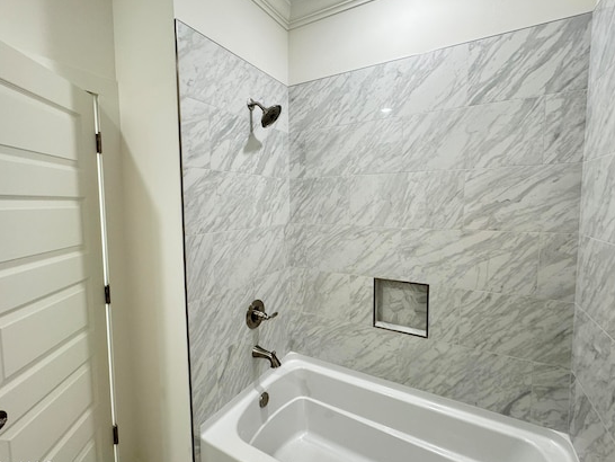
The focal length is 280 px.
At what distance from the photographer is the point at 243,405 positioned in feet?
4.88

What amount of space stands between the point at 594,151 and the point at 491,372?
1.06 m

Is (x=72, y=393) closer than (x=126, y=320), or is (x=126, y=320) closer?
(x=72, y=393)

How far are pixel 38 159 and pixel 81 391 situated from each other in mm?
961

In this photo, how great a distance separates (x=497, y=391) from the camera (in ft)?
4.56

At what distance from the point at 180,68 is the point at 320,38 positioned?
94cm

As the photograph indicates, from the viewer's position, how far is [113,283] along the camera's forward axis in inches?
51.7

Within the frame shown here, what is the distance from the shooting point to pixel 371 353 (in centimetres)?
168

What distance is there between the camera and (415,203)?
4.81 feet

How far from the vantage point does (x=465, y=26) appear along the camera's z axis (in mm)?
1282

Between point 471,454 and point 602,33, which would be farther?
point 471,454

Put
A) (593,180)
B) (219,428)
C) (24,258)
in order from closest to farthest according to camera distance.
(24,258)
(593,180)
(219,428)

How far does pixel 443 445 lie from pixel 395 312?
0.68 m

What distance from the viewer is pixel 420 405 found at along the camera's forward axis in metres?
1.51

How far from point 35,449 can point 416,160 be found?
194 cm

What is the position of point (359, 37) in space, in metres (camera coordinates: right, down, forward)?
(0.29, -1.09, 1.52)

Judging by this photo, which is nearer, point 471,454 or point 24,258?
point 24,258

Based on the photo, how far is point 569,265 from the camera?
3.97 ft

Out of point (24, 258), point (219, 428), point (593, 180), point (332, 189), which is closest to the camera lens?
point (24, 258)

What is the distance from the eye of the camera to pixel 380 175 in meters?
1.54

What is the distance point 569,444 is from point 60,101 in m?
2.54

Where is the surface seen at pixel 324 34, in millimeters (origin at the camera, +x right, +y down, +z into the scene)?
(103, -1181, 1611)

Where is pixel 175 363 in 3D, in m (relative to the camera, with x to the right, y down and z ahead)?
(-0.60, 0.60, 1.26)
